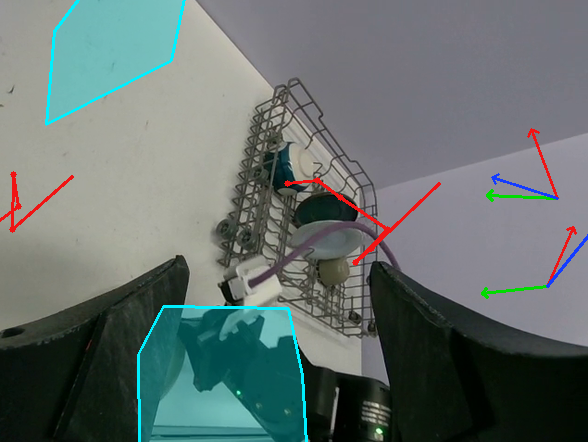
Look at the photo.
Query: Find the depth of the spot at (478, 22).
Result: 67.6 cm
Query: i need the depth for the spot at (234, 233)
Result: 57.5 cm
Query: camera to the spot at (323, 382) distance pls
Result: 30.3 cm
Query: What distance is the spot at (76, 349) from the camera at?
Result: 7.4 cm
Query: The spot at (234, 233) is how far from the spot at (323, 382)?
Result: 31.9 cm
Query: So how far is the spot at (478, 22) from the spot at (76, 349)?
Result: 82.1 cm
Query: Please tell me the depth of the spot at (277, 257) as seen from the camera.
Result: 72.3 cm
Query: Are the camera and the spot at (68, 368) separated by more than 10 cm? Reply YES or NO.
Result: NO
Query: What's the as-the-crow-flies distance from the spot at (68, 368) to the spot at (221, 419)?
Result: 52.8 cm
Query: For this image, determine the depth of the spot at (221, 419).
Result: 52.6 cm
